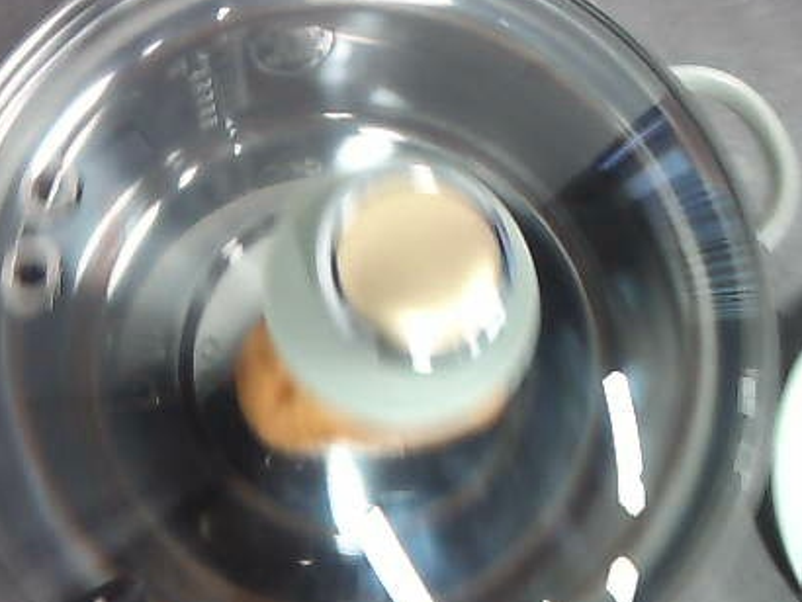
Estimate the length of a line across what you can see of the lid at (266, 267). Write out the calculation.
Physical span: about 24.2 cm
Edges: (2, 69), (679, 578)
Apparent span = sqrt((679 - 2)^2 + (578 - 69)^2) = 847 px
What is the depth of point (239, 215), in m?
0.337
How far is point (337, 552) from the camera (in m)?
0.344
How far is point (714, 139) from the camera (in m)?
0.291
